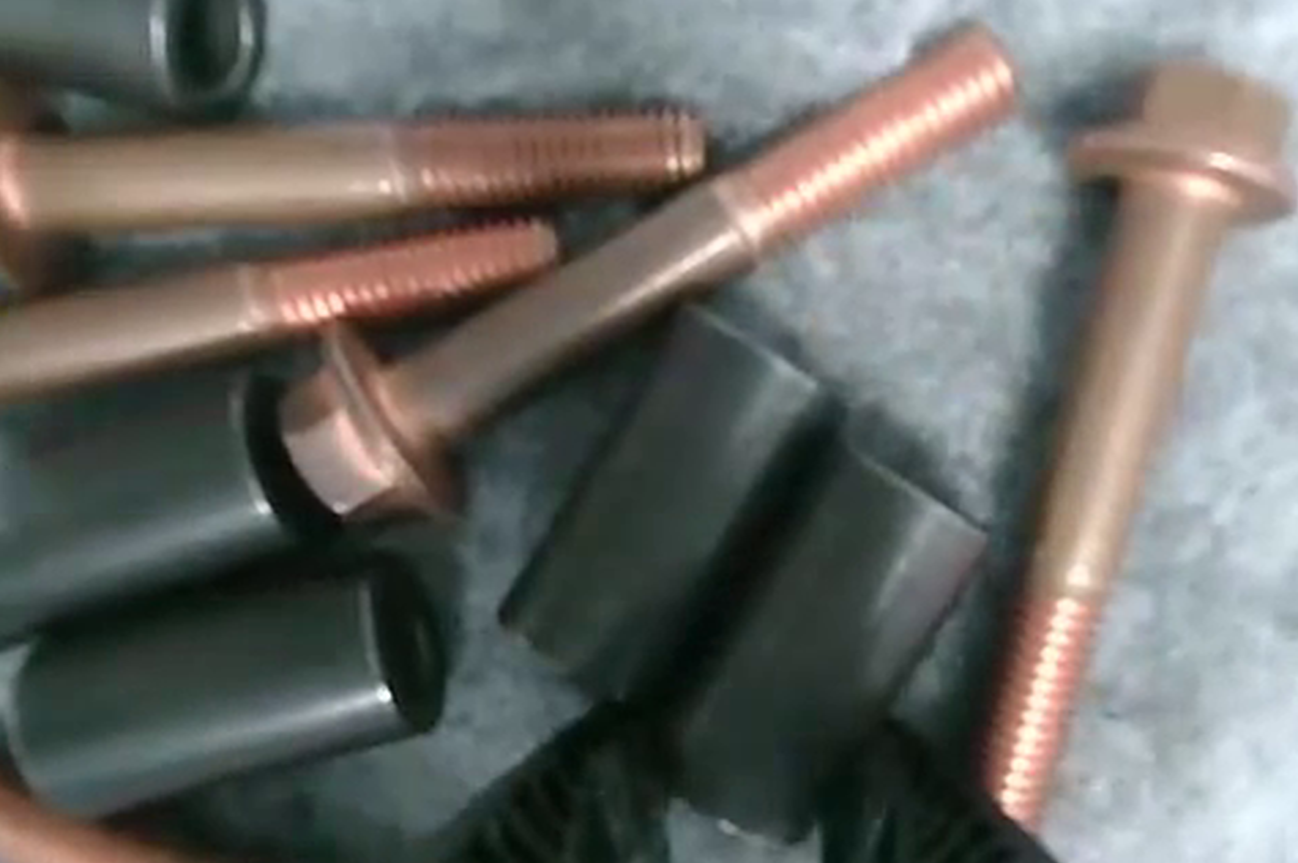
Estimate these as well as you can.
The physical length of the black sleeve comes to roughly 0.036m.
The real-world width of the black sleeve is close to 0.017m.
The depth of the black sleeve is 0.116m.
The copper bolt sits 0.118m from the camera.
